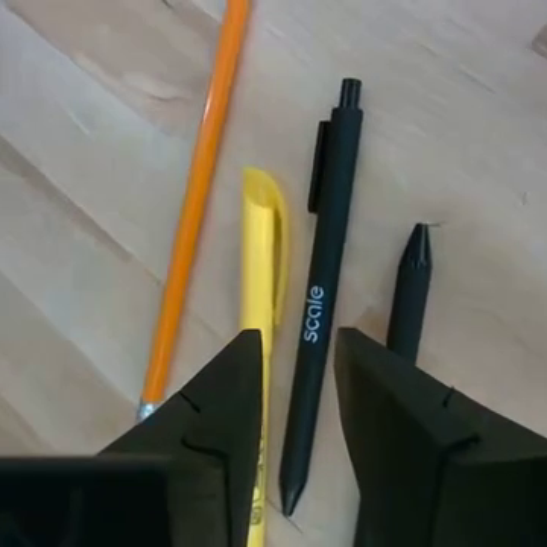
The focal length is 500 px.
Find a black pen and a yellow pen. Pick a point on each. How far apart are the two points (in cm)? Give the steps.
Black pen: pixel (336, 143), depth ≈ 15.3 cm
Yellow pen: pixel (262, 211), depth ≈ 16.1 cm
Gap in the image plane ≈ 3.1 cm
Depth gap = 16.1 − 15.3 = 0.8 cm
Distance = √(gap in the image plane² + depth gap²) = √(3.1² + 0.8²) = 3.2 cm
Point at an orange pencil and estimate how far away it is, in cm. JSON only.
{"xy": [198, 202], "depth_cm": 17.3}
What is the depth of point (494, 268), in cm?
14.5
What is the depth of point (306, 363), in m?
0.160
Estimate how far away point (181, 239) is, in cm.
17.5
